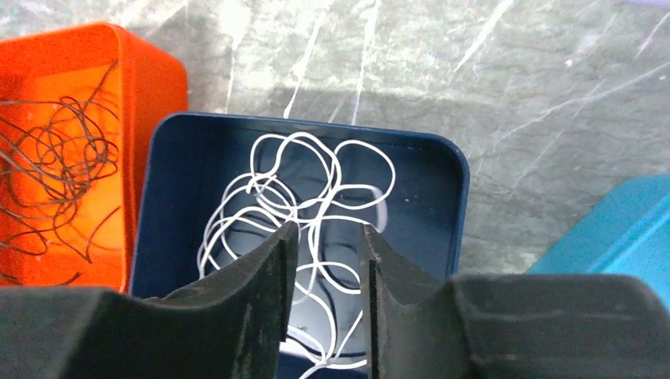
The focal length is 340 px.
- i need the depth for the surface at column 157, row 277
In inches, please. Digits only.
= 8.7
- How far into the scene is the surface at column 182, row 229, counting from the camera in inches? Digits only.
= 9.3
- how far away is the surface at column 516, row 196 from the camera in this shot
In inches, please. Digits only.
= 8.3
